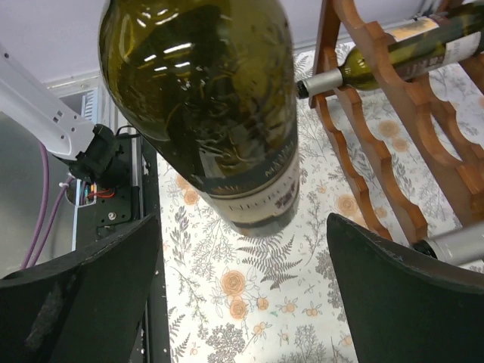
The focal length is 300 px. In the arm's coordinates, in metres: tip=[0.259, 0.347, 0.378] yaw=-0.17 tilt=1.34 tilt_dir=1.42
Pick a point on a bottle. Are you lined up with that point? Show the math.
Bottle: at (422, 49)
Where the gripper would land if lowered vertically: (266, 300)
Gap right in the image ≈ 0.239 m
Gap up in the image ≈ 0.301 m
Image right, in the arm's axes = (cos(yaw), sin(yaw)) = (cos(-0.17), sin(-0.17)) = (0.986, -0.169)
Image up, in the arm's axes = (-sin(yaw), cos(yaw)) = (0.169, 0.986)
Move = gap right × image right + gap up × image up = 0.239 × (0.986, -0.169) + 0.301 × (0.169, 0.986) = (0.287, 0.256) m
Target = tip + move = (0.259, 0.347) + (0.287, 0.256) = (0.546, 0.603) m
Distance to move = √(0.287² + 0.256²) = 0.385 m
Lined up (within 0.02 m)? 0.385 ≥ 0.02, so no
